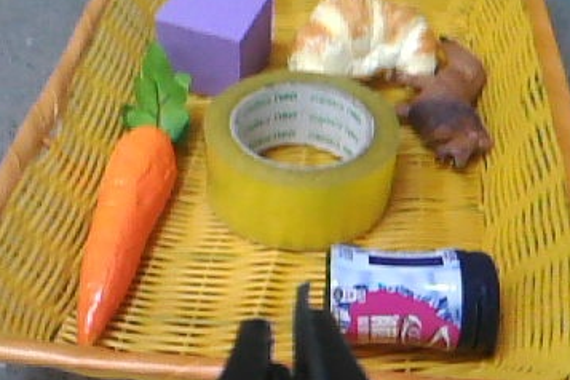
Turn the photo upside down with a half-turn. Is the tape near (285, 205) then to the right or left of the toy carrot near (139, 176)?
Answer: left
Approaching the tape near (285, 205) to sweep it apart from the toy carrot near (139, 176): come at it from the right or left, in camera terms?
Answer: left
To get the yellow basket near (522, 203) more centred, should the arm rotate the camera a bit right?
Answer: yes
